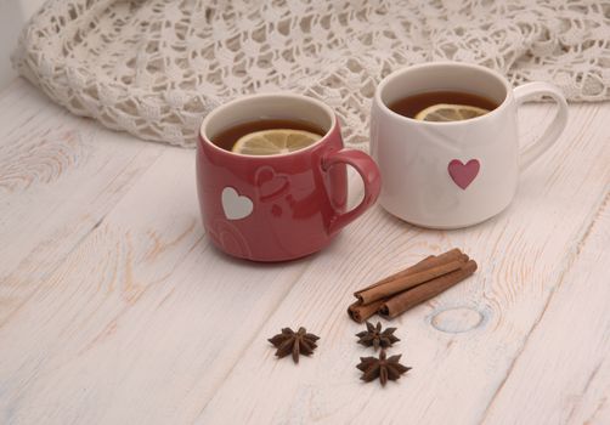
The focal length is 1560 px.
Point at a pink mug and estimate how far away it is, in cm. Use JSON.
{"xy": [277, 183], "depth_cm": 93.8}
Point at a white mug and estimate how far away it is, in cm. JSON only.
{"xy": [453, 149], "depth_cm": 95.5}
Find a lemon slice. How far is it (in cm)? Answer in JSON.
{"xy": [275, 142], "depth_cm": 97.5}
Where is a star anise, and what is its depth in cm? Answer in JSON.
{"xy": [382, 368], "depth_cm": 88.2}
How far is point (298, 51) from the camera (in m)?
1.161
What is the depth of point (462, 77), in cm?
100.6
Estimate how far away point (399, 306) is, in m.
0.926
